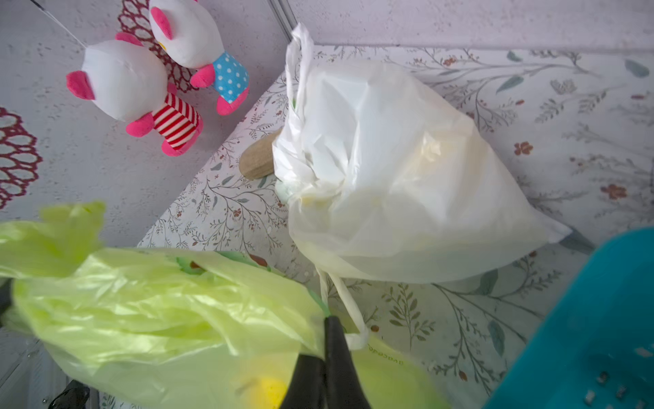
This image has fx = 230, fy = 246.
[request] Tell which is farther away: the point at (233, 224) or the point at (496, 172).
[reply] The more distant is the point at (233, 224).
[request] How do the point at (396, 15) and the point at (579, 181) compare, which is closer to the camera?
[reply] The point at (579, 181) is nearer the lens.
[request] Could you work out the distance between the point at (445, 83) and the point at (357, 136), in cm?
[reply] Roughly 22.1cm in a straight line.
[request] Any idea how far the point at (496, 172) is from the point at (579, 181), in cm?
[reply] Around 9.3cm.
